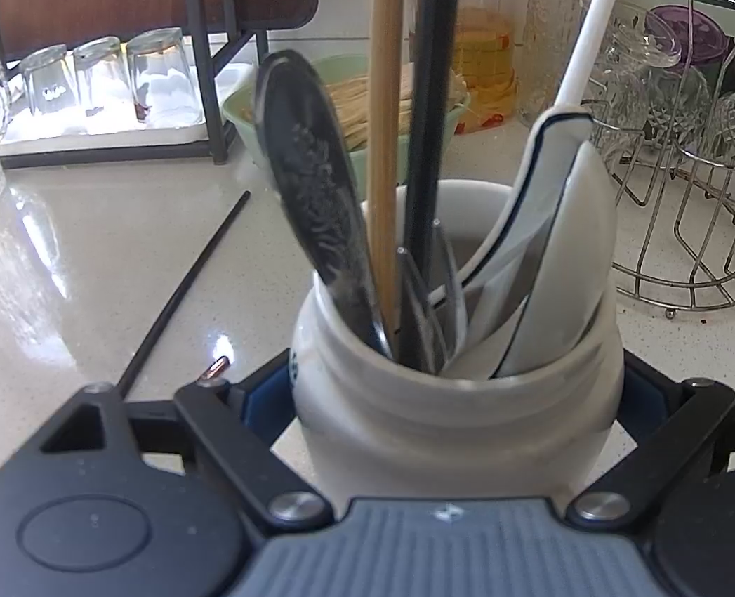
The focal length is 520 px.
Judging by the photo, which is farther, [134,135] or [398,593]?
[134,135]

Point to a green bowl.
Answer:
(247, 128)

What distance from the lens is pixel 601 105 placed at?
0.27 metres

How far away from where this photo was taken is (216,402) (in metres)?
0.09

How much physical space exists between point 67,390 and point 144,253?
4.35 inches

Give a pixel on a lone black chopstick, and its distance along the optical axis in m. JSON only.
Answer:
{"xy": [169, 307], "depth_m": 0.283}

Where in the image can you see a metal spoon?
(310,177)

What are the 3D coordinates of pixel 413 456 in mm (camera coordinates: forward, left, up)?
(83, -7, -26)

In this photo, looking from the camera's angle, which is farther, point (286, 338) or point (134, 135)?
point (134, 135)

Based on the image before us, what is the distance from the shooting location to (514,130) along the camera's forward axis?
415 millimetres

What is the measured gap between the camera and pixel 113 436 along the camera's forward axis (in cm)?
7.4

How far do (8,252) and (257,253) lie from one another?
21.0 cm

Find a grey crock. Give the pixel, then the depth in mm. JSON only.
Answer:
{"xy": [458, 409], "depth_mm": 79}

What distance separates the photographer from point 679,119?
277mm

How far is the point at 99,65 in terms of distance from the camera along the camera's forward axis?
39.3 cm

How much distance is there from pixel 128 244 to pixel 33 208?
0.13 meters

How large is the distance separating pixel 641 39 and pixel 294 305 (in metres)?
0.25

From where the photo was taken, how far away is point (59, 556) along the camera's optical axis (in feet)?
0.16

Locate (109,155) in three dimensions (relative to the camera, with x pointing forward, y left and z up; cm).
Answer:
(40.0, 22.9, 11.4)

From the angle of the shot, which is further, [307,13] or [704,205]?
[307,13]

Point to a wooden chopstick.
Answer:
[391, 29]

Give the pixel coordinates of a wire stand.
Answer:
(696, 191)

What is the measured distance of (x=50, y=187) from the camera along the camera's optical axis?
38.8 centimetres
